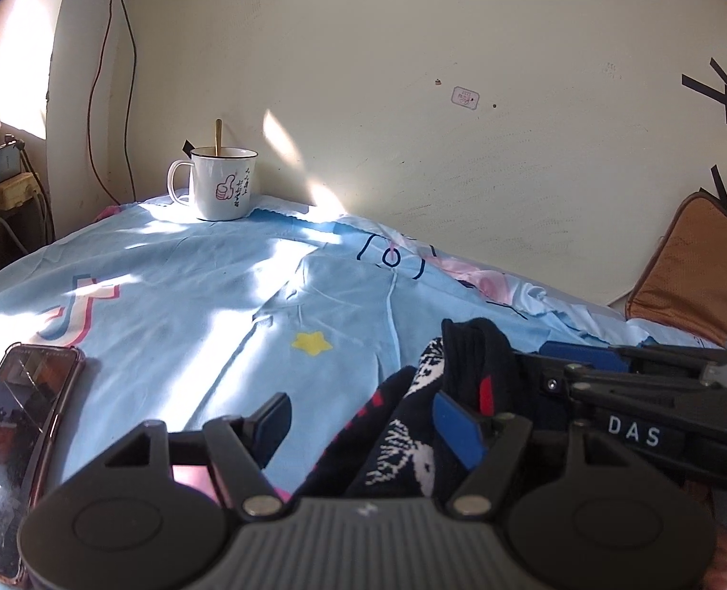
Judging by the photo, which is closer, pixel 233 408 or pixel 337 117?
pixel 233 408

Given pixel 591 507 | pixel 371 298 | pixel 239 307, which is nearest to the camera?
pixel 591 507

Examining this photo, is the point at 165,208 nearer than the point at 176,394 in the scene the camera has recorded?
No

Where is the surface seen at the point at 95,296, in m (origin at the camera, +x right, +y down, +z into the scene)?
(-0.223, -0.002, 0.236)

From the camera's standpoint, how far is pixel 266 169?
18.64 inches

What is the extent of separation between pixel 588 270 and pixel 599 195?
11.7 centimetres

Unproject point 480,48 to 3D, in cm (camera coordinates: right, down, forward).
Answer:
(14.3, -31.0, 34.8)

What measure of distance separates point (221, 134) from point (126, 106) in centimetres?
21.9

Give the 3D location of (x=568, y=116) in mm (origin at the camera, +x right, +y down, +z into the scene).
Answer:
(264, -237, 364)

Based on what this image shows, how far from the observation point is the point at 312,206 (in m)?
0.481

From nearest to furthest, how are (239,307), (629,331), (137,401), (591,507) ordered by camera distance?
(591,507) < (137,401) < (239,307) < (629,331)

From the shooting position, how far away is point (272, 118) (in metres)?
0.436

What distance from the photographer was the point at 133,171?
492 mm

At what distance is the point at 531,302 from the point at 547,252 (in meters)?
0.132

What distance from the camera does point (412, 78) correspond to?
385 mm

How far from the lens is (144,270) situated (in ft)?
0.921

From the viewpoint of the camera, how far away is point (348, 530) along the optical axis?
50 millimetres

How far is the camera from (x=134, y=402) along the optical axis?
0.169 metres

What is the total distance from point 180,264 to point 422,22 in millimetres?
397

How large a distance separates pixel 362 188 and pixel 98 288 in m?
0.345

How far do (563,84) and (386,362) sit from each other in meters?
0.413

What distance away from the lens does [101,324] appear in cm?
21.2

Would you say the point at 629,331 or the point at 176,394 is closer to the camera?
the point at 176,394
